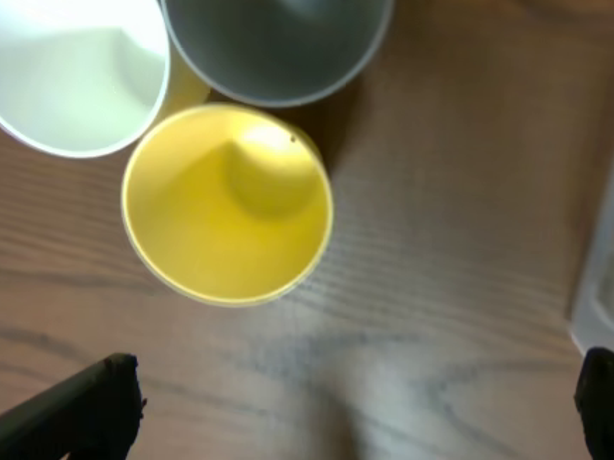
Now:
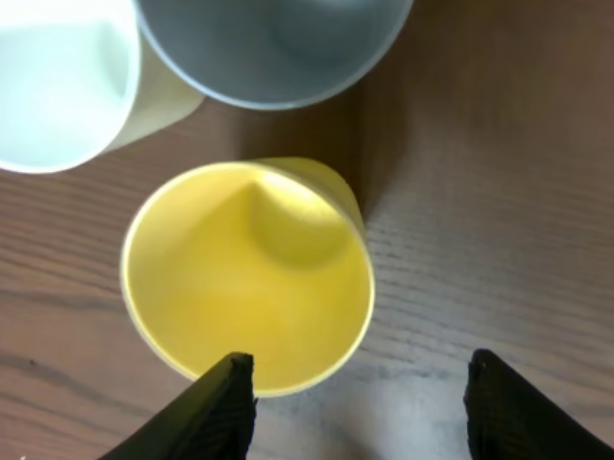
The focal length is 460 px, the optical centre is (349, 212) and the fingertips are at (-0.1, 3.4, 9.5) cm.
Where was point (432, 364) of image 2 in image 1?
[404, 329]
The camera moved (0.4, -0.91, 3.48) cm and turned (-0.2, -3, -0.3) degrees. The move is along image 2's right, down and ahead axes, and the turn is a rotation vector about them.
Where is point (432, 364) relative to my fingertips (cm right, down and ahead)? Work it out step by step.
In image 1: (404, 329)
Lens distortion: small
With the camera's turn undone = (404, 329) rotated by (0.2, 3, 0.3) degrees = (428, 329)
Parallax in y = 329 − 364 = -35 px
Pixels from centre = 329 − 212 = 117 px
Depth = (focal length × move down − pixels from centre × move ahead) / parallax = (460 × (-0.91) − 117 × 3.48) / (-35) = (-418.6 − 407.16) / (-35) = -825.76 / (-35) = 23.6 cm
Right of the camera = (x − centre x) × depth / focal length = (432 − 349) × 23.6 / 460 = 4.3 cm
Down from the camera = (y − centre y) × depth / focal length = (364 − 212) × 23.6 / 460 = 7.8 cm
From the fingertips = (right, down, depth) − fingertips = (4.3, 7.8, 23.6) − (-0.1, 3.4, 9.5) = (4.4, 4.4, 14.1) cm
Between the fingers? no
